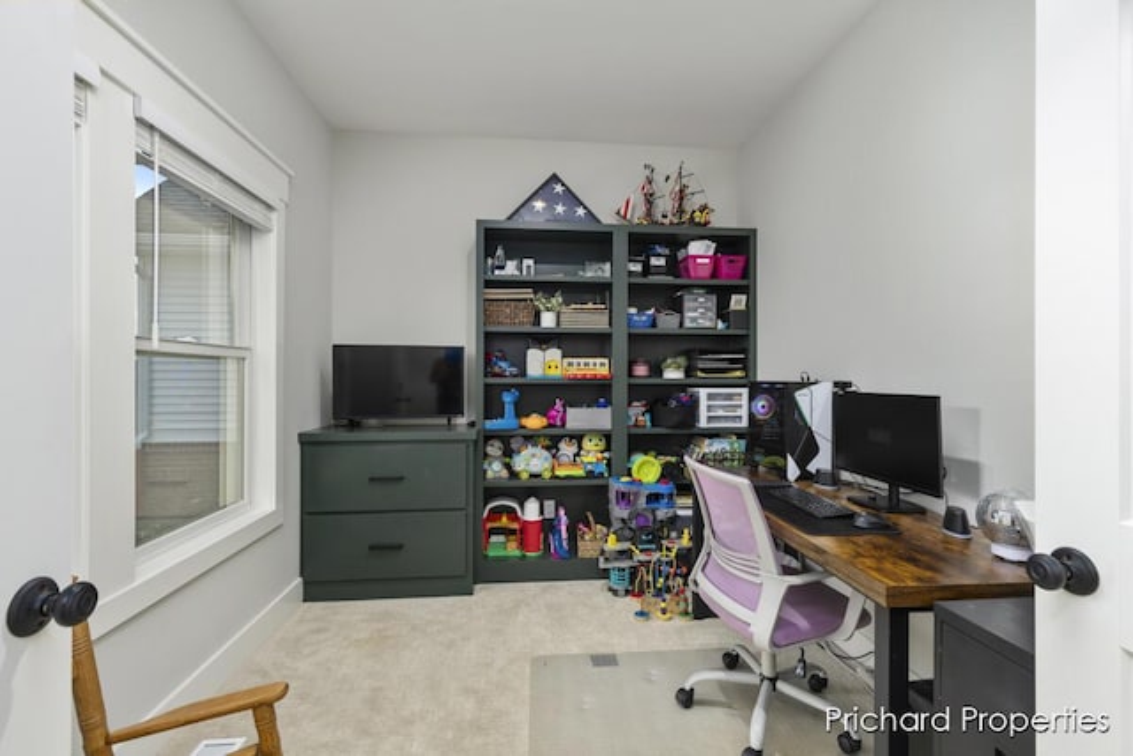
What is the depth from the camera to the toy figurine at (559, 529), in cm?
306.4
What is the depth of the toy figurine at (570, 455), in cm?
308.4
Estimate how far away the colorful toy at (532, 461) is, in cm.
302.0
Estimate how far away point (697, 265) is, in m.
3.135
